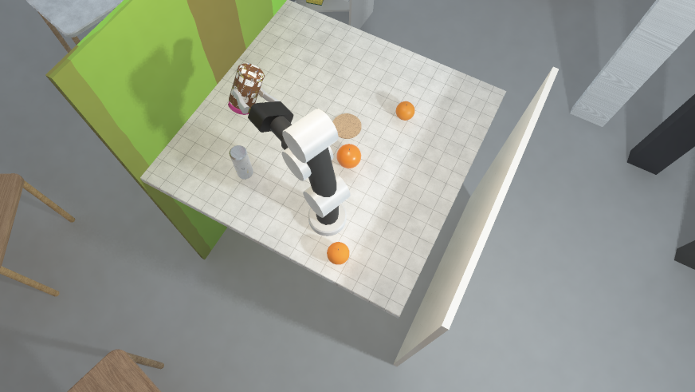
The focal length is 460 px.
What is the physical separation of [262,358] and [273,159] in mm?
1032

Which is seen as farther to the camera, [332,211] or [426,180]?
[426,180]

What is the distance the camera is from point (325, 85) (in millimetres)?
1693

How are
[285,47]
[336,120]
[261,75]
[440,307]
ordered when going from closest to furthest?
[261,75]
[440,307]
[336,120]
[285,47]

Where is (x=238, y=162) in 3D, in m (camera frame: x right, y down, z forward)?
(-0.334, -0.103, 1.413)

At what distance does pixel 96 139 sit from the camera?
2567 millimetres

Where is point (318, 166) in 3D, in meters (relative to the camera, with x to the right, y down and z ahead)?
(-0.072, -0.074, 1.147)

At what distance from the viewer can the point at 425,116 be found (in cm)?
164.5

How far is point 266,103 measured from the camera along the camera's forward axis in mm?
1247

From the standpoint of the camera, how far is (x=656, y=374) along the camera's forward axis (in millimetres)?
2120

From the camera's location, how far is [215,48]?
157.0 cm

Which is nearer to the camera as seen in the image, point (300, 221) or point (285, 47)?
point (300, 221)

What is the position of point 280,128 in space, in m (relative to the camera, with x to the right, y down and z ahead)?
(-0.175, -0.176, 1.210)

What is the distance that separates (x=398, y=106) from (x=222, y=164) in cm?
63.4

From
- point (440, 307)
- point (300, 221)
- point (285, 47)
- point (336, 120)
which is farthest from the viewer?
point (285, 47)

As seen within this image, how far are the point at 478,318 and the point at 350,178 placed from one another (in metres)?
1.12

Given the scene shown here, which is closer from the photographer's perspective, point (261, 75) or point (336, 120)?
point (261, 75)

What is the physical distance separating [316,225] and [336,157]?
0.25 meters

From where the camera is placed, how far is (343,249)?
1.36 m

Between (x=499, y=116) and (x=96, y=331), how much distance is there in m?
2.40

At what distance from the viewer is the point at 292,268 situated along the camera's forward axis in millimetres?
2284

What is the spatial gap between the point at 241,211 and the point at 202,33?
0.58m

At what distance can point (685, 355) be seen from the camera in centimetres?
215.8
